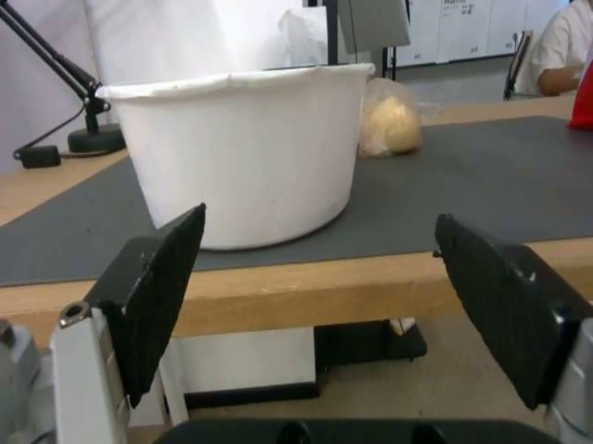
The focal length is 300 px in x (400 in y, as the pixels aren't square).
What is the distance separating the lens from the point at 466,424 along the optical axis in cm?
5.0

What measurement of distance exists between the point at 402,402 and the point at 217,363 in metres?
0.667

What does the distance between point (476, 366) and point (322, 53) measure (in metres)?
1.061

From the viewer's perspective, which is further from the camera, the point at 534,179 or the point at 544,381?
the point at 534,179

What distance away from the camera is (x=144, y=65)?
77.5 cm

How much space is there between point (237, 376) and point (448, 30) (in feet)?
9.377

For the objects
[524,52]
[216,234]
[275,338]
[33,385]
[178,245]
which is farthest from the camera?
[524,52]

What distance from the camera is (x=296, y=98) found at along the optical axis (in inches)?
7.42

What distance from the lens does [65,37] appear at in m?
0.714

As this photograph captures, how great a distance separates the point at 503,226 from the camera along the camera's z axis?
0.235m

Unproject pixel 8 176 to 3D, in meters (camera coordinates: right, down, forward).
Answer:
(-0.459, -0.055, 0.472)

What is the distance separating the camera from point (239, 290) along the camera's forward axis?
195mm

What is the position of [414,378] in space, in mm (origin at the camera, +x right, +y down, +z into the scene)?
(449, 443, 1124)

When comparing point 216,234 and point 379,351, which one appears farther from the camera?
point 379,351

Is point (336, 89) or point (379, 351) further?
point (379, 351)

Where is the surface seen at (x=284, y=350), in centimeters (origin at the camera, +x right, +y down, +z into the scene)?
(-3.9, 34.2, 106.1)

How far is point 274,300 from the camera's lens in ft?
0.636

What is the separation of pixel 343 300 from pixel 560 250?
0.505ft

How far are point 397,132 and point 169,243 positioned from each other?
361mm

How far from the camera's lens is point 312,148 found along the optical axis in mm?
209

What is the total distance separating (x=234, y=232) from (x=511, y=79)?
8.188 ft

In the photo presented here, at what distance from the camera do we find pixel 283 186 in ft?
0.690

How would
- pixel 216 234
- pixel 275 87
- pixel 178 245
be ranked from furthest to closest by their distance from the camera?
pixel 216 234, pixel 275 87, pixel 178 245
